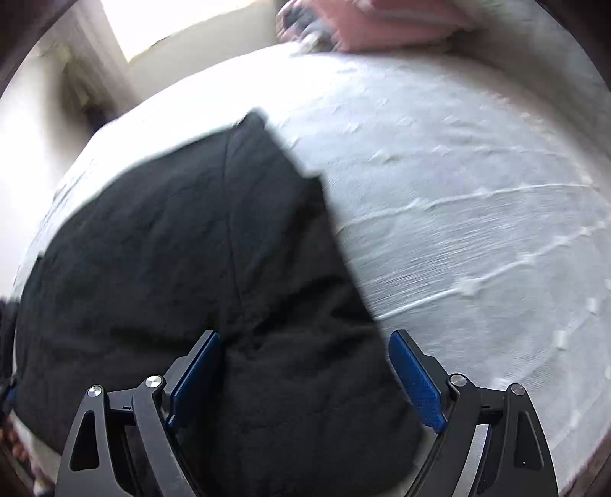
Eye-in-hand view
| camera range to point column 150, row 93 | 138 cm |
